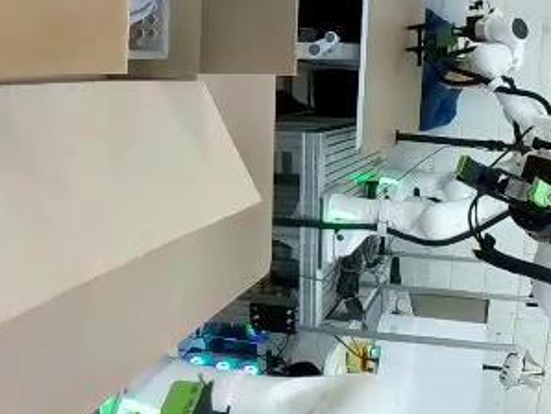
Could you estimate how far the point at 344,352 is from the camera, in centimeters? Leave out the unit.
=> 202.4
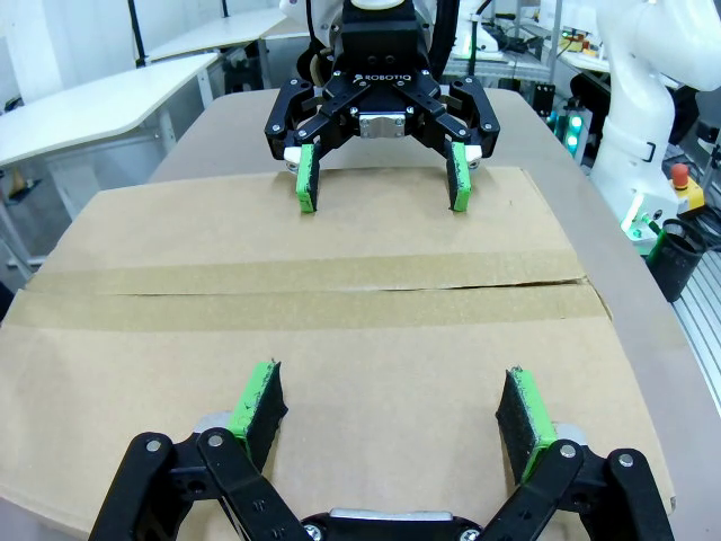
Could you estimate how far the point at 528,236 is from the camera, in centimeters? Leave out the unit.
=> 22.2
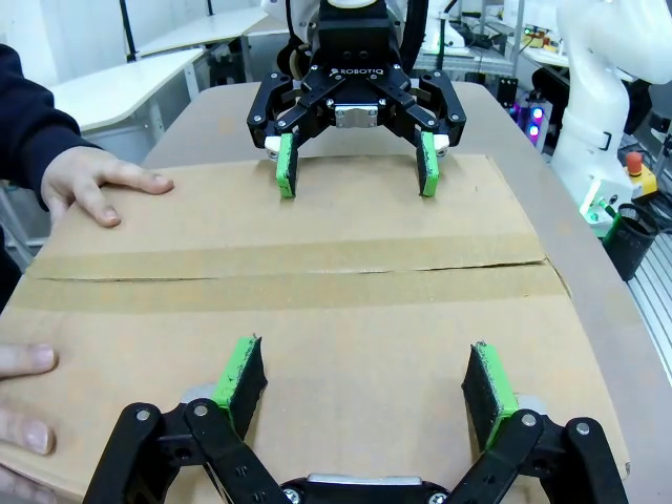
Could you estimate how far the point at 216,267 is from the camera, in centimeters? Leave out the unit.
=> 19.7
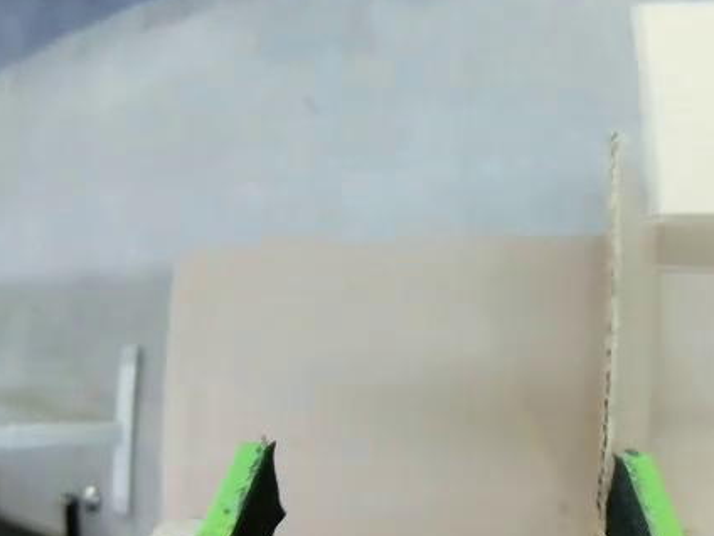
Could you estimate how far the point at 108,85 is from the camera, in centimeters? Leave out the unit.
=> 189.4
